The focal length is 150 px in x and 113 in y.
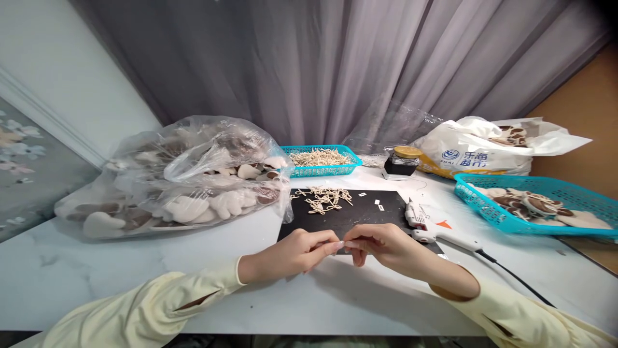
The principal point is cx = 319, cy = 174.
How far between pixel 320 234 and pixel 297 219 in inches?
5.44

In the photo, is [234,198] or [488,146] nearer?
[234,198]

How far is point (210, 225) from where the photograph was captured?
11.56 inches

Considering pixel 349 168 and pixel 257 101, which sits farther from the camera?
pixel 257 101

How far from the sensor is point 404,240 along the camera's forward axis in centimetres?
17.9

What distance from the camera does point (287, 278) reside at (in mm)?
226

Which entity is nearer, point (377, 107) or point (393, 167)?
point (393, 167)

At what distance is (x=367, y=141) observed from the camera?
60.8cm

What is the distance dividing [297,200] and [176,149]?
395mm

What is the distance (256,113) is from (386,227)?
618 mm

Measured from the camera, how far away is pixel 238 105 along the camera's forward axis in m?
0.541

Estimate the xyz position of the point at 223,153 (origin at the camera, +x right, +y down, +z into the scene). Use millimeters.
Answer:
(-236, -69, 376)

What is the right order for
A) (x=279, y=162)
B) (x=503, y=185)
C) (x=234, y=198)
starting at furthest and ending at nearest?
(x=503, y=185) > (x=279, y=162) > (x=234, y=198)

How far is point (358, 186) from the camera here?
44.3cm

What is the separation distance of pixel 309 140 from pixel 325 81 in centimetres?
26.0

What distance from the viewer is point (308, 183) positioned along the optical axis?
449mm

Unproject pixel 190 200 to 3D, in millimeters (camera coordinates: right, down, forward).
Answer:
(-241, 63, 285)

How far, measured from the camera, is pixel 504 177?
1.412 ft

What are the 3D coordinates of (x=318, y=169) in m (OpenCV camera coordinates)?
(-0.005, -0.023, 0.467)

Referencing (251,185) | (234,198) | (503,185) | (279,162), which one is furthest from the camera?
(503,185)

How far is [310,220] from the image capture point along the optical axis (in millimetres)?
330

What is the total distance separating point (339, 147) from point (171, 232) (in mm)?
558

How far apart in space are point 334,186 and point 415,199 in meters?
0.218
